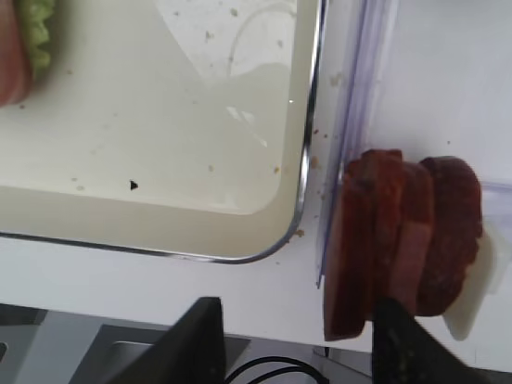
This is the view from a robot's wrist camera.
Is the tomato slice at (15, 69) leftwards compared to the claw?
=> yes
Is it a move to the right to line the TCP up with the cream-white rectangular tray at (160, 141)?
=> no
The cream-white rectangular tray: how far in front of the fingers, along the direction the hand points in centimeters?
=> 8.9cm
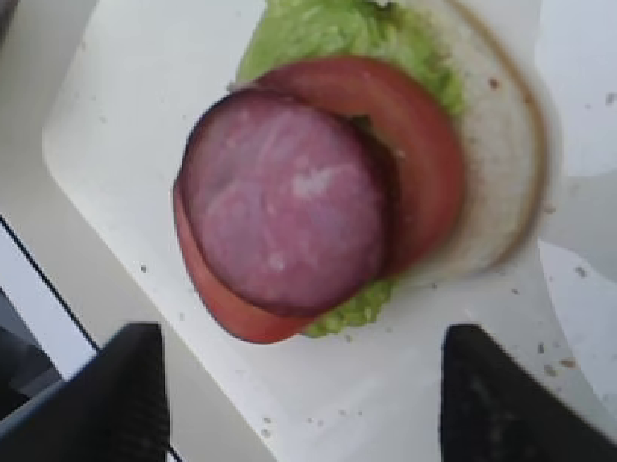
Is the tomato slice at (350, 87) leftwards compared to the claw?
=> no
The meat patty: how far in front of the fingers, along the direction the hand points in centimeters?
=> 6.4cm
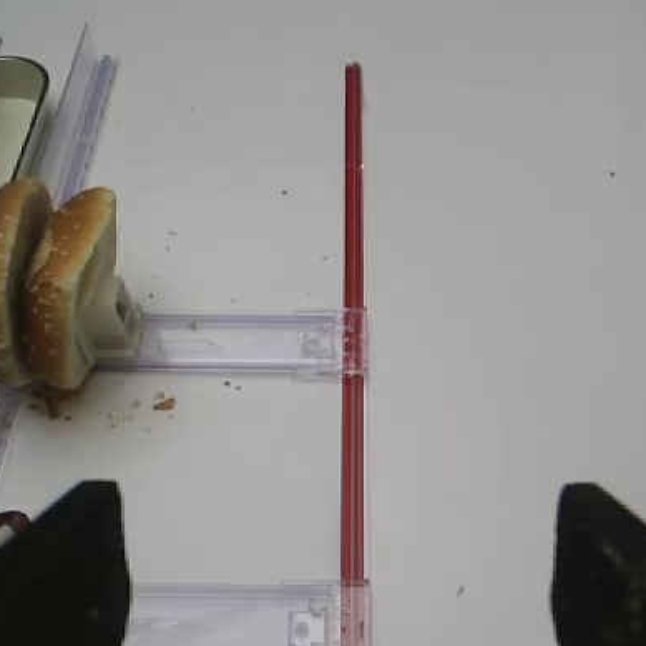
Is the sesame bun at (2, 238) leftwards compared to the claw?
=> yes
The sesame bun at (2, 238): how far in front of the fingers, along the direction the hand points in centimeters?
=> 21.5cm
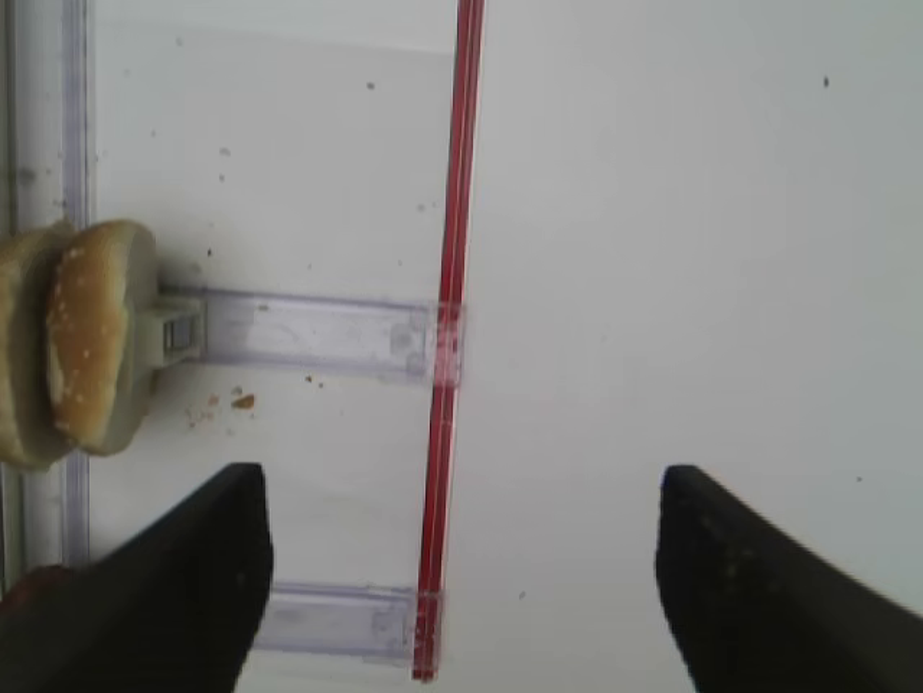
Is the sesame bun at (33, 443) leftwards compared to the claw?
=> yes
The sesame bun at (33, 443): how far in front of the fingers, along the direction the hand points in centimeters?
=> 11.1cm
